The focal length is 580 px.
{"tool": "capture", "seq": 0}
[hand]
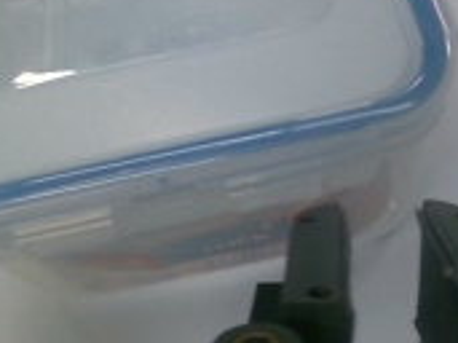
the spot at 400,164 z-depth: 17.3 centimeters
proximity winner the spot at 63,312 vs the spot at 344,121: The spot at 344,121
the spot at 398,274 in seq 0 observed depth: 15.6 centimeters
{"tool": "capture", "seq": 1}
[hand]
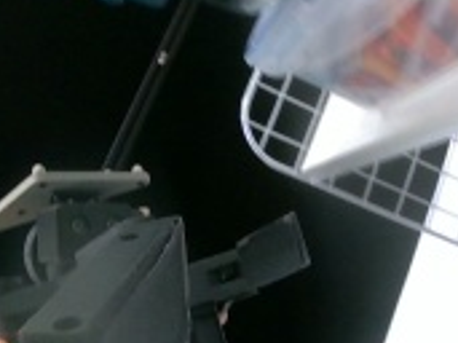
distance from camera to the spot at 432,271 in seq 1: 54.0 centimeters
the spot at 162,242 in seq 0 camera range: 15.7 centimeters
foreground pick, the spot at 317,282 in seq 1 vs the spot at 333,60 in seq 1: The spot at 333,60 in seq 1
